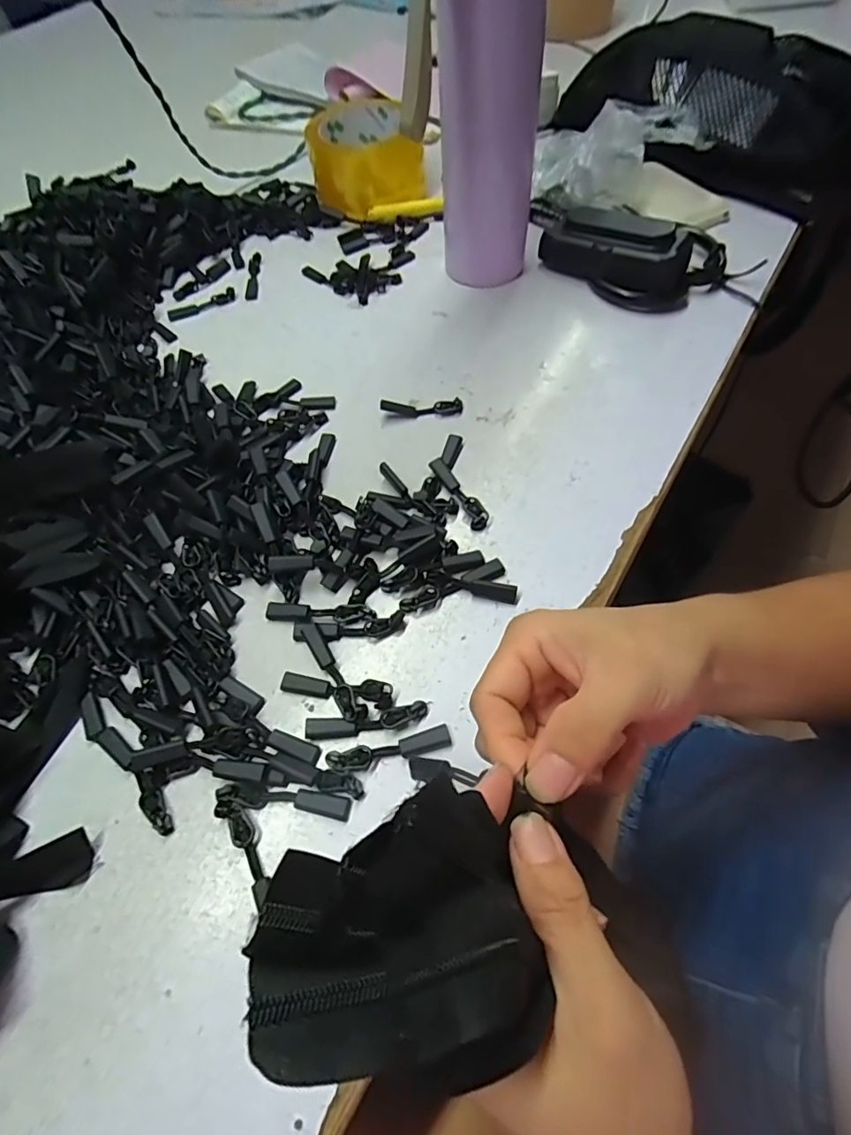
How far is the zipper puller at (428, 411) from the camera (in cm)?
34.2
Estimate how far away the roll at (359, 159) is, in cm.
46.8
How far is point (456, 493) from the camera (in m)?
0.30
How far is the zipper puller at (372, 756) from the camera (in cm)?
23.6
